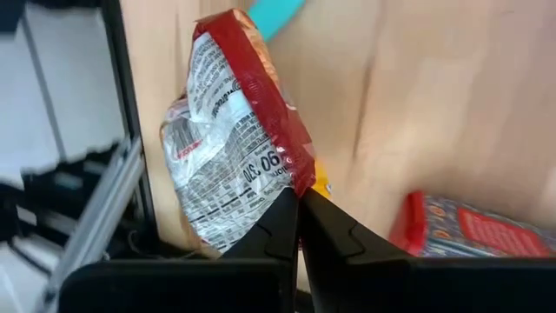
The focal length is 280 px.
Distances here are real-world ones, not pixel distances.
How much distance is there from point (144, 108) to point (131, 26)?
0.062 metres

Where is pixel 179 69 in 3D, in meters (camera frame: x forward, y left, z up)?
(0.205, 0.070, 0.062)

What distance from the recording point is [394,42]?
0.474ft

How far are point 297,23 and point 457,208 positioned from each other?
0.135 meters

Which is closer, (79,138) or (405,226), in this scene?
(405,226)

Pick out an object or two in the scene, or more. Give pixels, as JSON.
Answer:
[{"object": "clear snack packet", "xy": [228, 138]}]

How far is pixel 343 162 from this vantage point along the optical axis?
0.179 meters

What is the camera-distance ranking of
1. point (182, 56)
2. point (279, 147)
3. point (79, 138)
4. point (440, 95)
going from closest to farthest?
point (279, 147) → point (440, 95) → point (182, 56) → point (79, 138)

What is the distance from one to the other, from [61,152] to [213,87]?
0.981 ft

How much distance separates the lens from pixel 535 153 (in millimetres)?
137

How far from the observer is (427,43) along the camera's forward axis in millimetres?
139

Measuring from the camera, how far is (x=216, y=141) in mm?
116

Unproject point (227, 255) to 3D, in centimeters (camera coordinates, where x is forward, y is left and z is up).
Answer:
(6.0, 1.1, -2.1)

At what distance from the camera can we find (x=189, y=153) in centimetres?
12.8

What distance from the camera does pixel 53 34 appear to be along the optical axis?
246 millimetres

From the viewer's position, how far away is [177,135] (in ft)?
0.438

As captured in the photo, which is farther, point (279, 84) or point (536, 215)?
point (536, 215)

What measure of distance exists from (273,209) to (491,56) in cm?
12.7
